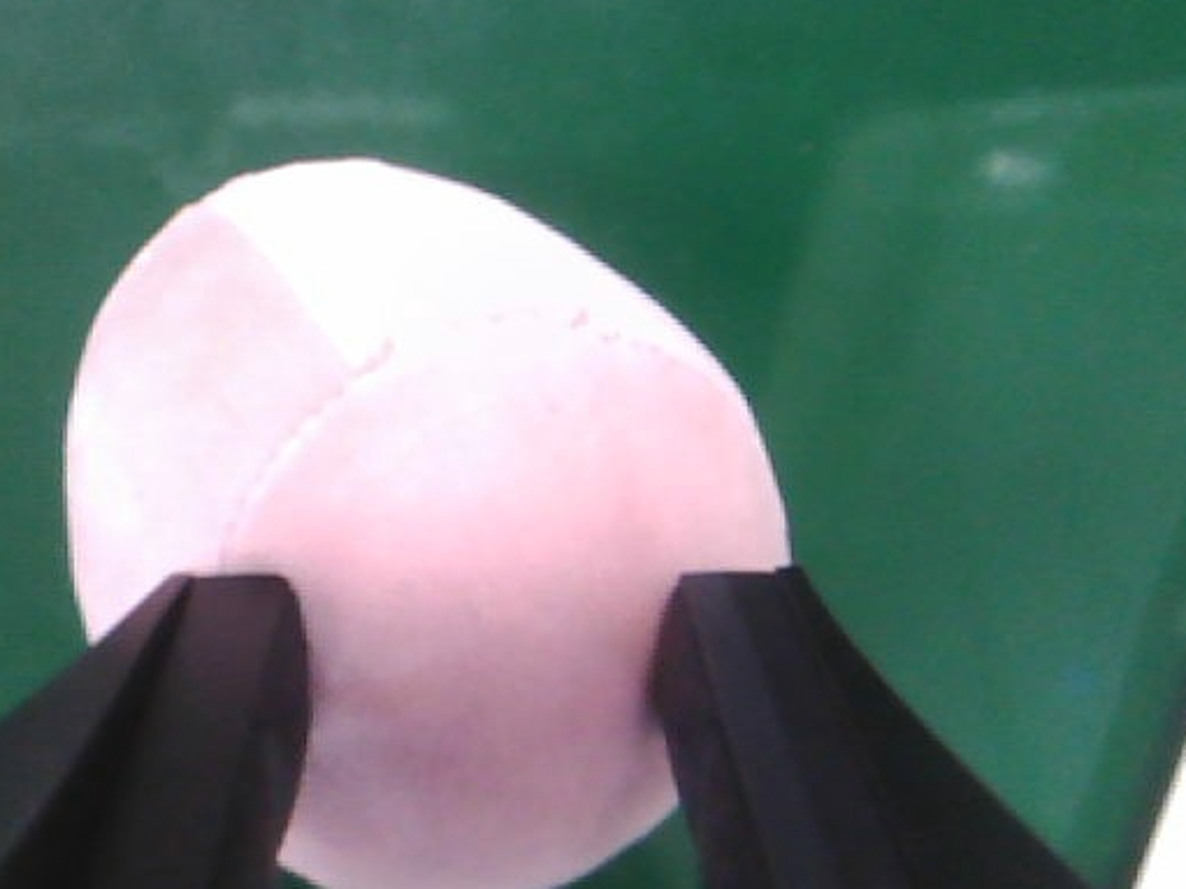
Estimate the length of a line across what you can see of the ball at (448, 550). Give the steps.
Real size ≈ 9.0 cm
Edges: (172, 221), (667, 812)
Apparent size = √((667 - 172)² + (812 - 221)²) = 771 px
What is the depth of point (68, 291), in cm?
19.0
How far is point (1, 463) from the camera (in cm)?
21.5
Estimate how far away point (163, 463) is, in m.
0.127
